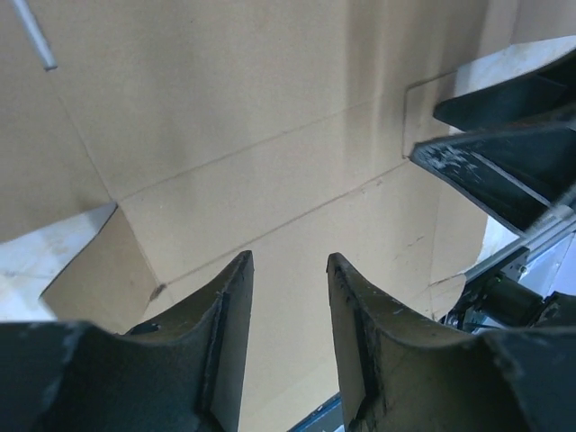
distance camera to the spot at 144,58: 0.149 m.
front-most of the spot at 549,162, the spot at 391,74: The spot at 549,162.
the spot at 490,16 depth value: 0.262 m.
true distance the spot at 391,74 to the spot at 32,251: 0.226 m.
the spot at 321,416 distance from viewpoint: 0.383 m.
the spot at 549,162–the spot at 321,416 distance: 0.337 m.
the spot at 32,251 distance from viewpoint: 0.157 m.
